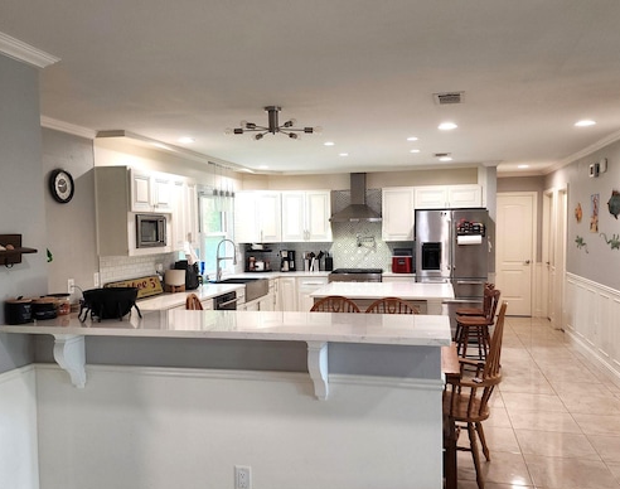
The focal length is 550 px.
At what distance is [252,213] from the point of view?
816 cm

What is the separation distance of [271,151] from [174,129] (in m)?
1.69

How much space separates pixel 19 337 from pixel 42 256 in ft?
1.39

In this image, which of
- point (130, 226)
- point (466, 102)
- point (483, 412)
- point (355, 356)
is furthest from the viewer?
point (130, 226)

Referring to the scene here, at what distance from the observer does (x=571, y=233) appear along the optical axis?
7374 mm

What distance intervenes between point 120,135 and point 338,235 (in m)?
4.31

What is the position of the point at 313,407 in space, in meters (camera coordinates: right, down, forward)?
(0.01, 0.74, 2.44)

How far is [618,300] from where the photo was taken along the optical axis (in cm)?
545

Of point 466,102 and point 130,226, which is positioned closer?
point 466,102

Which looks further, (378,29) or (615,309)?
(615,309)

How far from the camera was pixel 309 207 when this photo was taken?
8.21 metres

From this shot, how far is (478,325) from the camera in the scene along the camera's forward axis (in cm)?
578

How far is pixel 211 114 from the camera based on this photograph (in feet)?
13.8

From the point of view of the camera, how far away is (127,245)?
15.6 feet

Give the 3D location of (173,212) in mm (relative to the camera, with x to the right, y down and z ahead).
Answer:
(-1407, -328, 5586)

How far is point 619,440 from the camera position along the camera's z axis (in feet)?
13.3

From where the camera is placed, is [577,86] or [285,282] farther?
[285,282]

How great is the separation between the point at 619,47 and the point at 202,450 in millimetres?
2882

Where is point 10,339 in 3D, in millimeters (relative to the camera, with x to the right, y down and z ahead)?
(-1442, 459, 2574)

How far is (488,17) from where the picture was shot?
2.40m

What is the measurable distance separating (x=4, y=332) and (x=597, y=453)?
3851mm

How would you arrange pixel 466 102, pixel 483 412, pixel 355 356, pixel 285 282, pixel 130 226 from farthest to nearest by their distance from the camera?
1. pixel 285 282
2. pixel 130 226
3. pixel 466 102
4. pixel 483 412
5. pixel 355 356

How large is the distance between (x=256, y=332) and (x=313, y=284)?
19.1 feet
